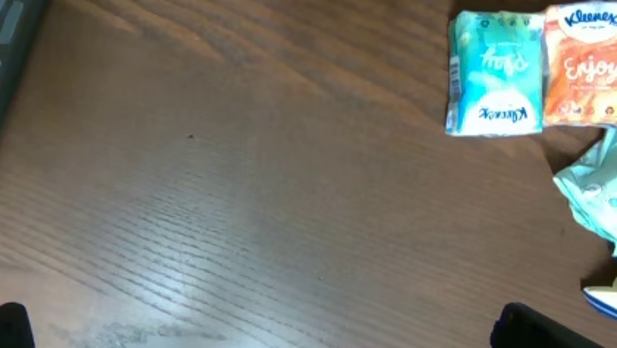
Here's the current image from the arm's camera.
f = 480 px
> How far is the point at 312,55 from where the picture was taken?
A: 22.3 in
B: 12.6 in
B
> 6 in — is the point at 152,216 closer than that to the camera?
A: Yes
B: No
B
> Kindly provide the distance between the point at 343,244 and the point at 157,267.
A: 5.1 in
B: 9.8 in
A
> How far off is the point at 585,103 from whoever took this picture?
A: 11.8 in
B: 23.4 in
A
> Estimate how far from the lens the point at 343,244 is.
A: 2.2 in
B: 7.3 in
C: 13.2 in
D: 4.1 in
C
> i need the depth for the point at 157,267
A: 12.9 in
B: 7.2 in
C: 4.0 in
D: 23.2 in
A
